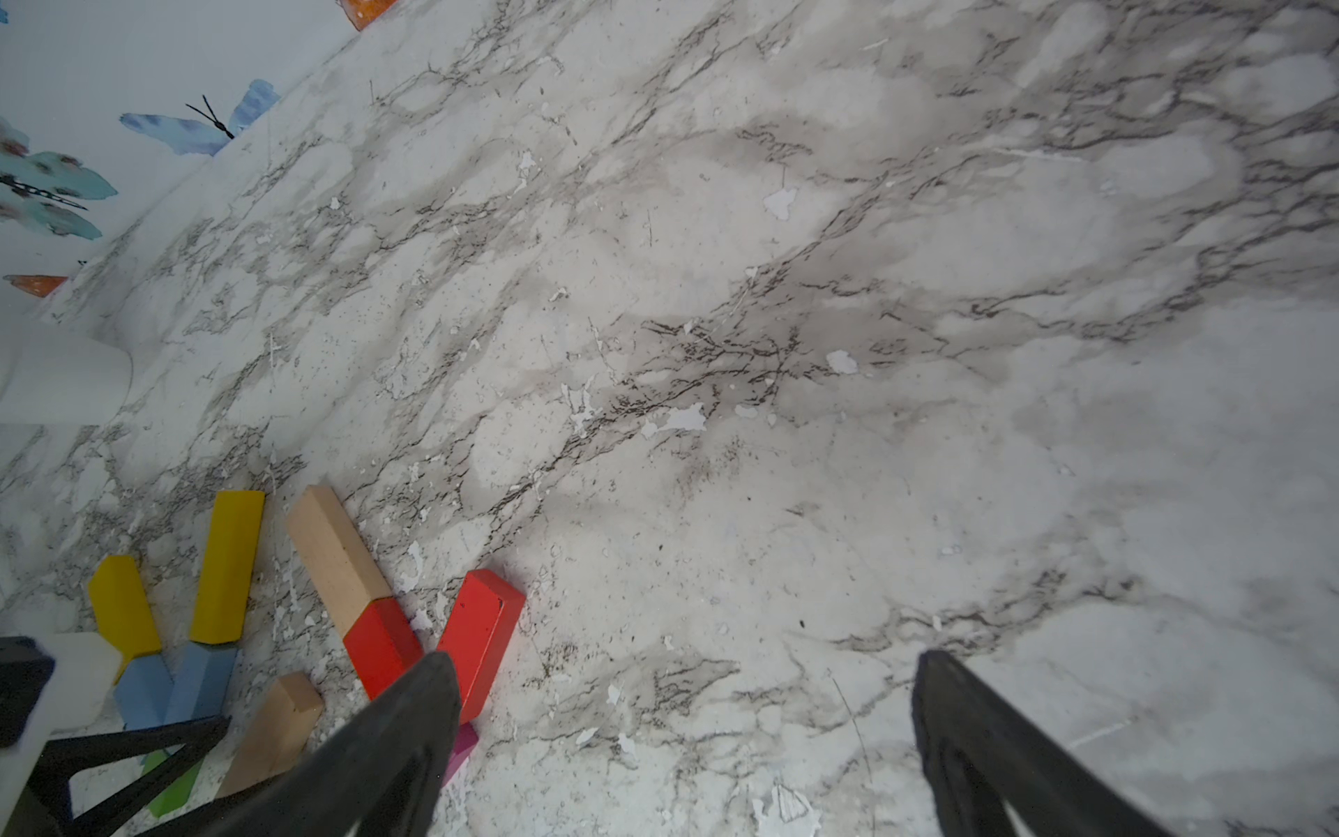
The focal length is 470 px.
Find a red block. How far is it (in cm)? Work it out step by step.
Position in the image: (485, 612)
Edge pixels: (443, 633), (501, 657)
Apparent span = √((501 − 443)² + (657 − 633)²) = 63 px
Actual span ≈ 3.1 cm
Distance from the camera = focal length × actual span ÷ apparent span = 470 × 3.1 ÷ 63 = 23.1 cm
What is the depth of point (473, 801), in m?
0.228
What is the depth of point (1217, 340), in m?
0.159
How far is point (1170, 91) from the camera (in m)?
0.177
